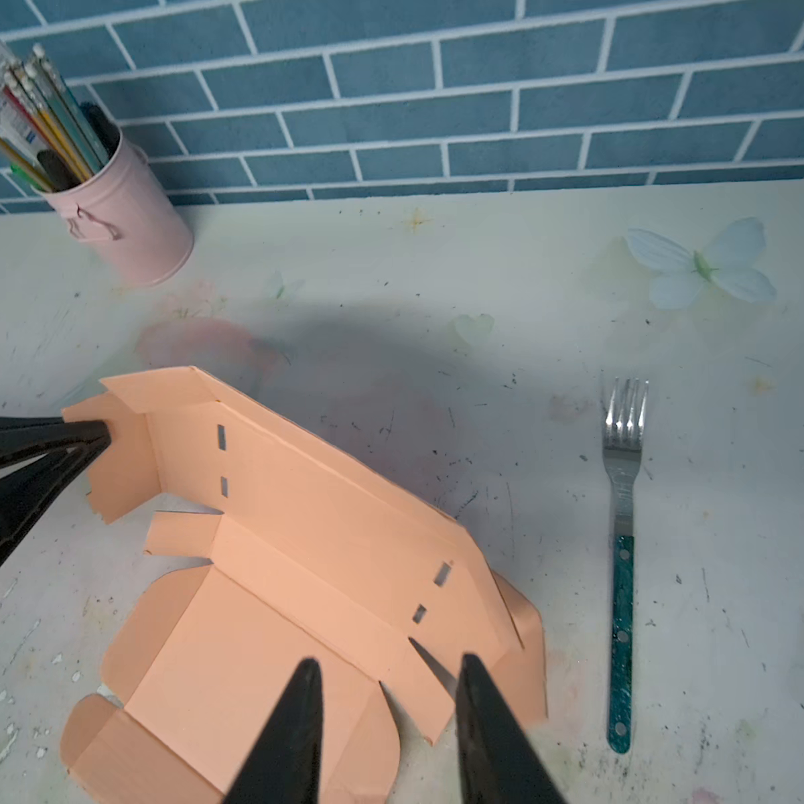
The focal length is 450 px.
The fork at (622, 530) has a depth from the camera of 12.0 inches.
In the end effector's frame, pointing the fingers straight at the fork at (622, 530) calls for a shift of 6.4 inches to the right and 4.3 inches down.
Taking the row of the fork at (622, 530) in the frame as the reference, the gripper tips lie below it.
